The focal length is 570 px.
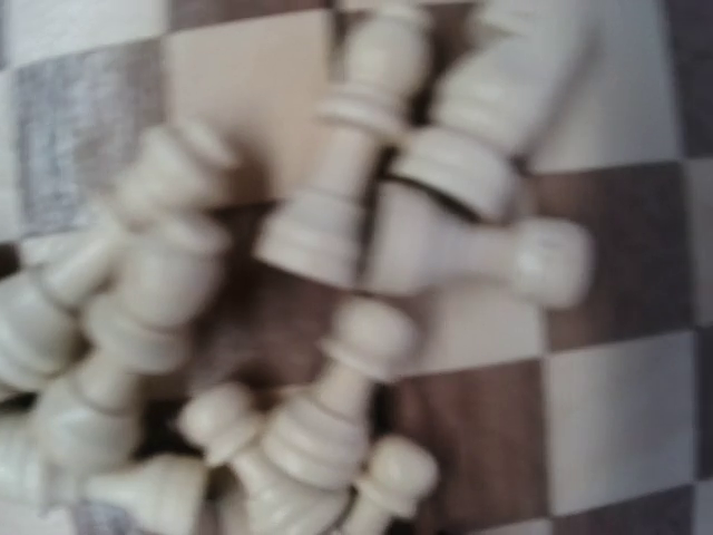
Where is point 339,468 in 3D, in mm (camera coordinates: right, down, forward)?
(-2, 29, 78)

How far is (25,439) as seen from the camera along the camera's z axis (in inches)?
3.14

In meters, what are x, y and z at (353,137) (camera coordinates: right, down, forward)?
(0.000, -0.018, 0.078)

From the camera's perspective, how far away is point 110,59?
8.9 cm

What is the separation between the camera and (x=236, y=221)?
0.300 feet

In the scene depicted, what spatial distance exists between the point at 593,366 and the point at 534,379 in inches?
0.43

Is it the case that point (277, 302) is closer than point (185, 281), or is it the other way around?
point (185, 281)

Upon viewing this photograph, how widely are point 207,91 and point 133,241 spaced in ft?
0.095

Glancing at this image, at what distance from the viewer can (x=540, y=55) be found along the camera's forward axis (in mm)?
75

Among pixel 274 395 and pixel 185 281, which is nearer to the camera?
pixel 185 281

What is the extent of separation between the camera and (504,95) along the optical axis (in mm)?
75

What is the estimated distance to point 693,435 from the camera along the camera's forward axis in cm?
9.5

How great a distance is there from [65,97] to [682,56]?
109mm

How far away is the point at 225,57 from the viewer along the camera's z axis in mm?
90

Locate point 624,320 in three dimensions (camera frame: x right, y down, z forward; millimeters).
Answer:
(48, 9, 93)

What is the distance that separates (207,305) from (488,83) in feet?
0.183

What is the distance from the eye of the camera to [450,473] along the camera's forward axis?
0.094 meters

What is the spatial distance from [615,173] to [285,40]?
2.36 inches

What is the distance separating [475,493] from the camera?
0.095 m
